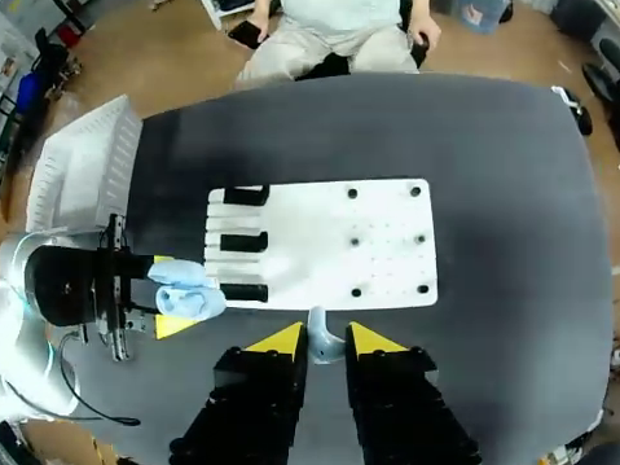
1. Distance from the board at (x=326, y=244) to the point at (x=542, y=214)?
12.9 in
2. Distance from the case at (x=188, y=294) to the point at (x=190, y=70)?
72.7 in
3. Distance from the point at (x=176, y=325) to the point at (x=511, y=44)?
88.7 in
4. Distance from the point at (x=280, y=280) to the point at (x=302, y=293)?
1.2 in
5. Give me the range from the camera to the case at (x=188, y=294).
6.8 in
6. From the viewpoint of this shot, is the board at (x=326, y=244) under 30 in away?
yes
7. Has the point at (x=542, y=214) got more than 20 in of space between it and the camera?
no
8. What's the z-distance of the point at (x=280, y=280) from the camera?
13.1 in
